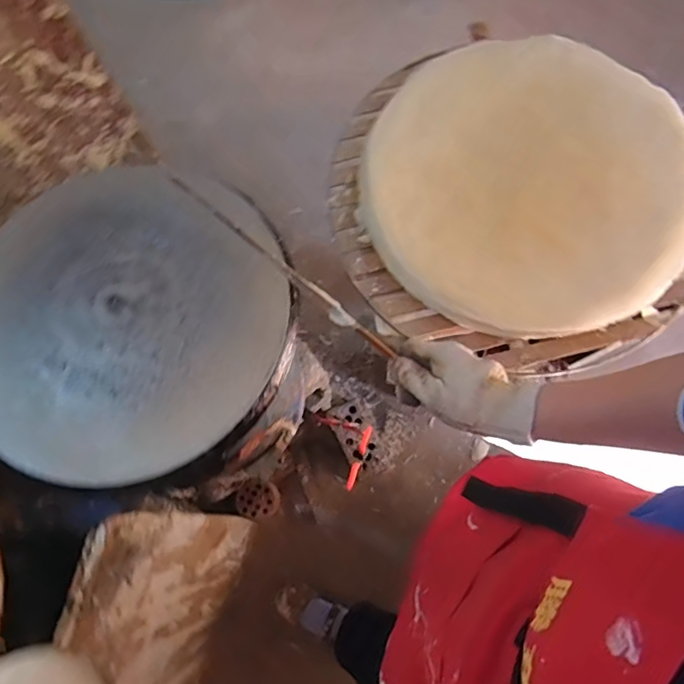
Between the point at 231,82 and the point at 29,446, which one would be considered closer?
the point at 29,446

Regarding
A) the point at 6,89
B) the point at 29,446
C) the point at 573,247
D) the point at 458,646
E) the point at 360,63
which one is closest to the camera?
the point at 458,646

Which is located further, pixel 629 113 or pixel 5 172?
pixel 5 172

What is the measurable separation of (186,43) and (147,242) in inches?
69.57

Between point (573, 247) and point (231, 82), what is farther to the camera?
point (231, 82)

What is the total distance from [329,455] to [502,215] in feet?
3.027

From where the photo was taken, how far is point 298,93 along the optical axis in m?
2.074

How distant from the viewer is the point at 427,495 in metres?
1.364

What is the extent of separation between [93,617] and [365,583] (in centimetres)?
83.1

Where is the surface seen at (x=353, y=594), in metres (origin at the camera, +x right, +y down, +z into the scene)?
(0.028, 0.623, 1.301)

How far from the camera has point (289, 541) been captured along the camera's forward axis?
52.77 inches

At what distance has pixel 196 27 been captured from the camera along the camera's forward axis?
1.962 meters

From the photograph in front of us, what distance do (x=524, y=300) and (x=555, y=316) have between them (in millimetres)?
37

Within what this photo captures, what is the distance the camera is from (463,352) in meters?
0.487

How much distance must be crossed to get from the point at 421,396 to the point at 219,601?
3.217ft

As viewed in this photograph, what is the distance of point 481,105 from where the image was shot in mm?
653

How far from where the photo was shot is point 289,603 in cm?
122.4

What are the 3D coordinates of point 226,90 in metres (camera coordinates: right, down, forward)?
(-0.470, -1.023, 2.103)

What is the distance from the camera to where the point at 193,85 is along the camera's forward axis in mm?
2092

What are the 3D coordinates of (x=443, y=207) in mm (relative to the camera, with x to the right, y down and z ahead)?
(121, -163, 632)

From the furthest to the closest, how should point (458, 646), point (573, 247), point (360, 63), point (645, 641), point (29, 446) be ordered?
1. point (360, 63)
2. point (573, 247)
3. point (29, 446)
4. point (458, 646)
5. point (645, 641)

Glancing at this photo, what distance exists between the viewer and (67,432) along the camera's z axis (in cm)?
54.6

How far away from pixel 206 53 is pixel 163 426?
193.3cm
